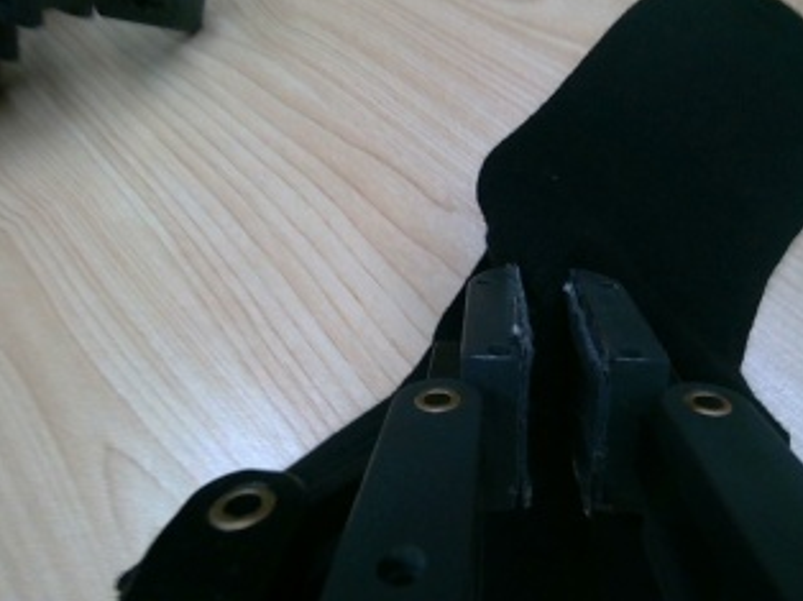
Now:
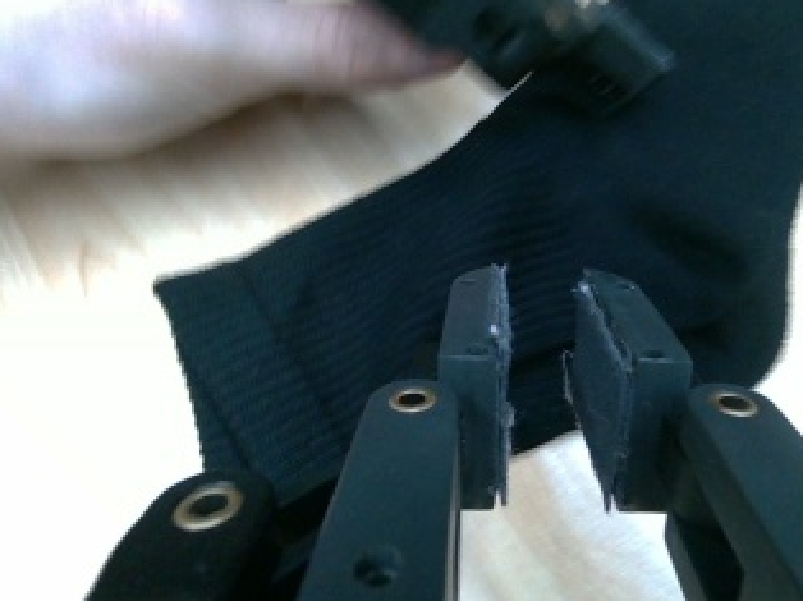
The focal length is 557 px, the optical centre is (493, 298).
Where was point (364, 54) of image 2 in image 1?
moved
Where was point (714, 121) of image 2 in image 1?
[704, 238]
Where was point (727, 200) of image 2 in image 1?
[722, 334]
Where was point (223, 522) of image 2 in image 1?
on the gripper
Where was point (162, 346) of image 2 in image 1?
hidden
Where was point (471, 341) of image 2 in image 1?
on the gripper
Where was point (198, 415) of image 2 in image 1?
out of view
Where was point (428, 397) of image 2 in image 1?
on the gripper
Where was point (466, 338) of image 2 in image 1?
on the gripper
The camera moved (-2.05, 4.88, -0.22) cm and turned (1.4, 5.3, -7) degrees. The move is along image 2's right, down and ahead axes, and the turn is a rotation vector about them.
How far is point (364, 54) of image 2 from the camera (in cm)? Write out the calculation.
Match in image 1: it moved, so can't triangulate
Depth by eye: about 13.3 cm
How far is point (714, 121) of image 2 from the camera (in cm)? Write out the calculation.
Match in image 1: (704, 238)
Lens distortion: small
Without the rotation = (704, 238) rotated by (-1.4, -5.3, 7) degrees = (651, 276)
Disparity in y = 276 - 121 = 155 px
Pixels from centre = 276 - 298 = -22 px
Depth = (focal length * move down - pixels from centre * move ahead) / disparity = (557 * 4.88 - (-22) * (-0.22)) / 155 = (2718.16 - 4.84) / 155 = 2713.32 / 155 = 17.5 cm
